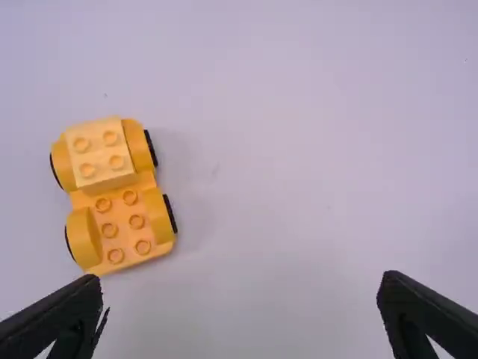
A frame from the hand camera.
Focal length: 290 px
> After a 0.2 m push forward along its pointing axis, is the end effector still shy of the pale yellow block at pixel (96, 153)?
no
> can u tell if the pale yellow block at pixel (96, 153) is left or right of gripper
left
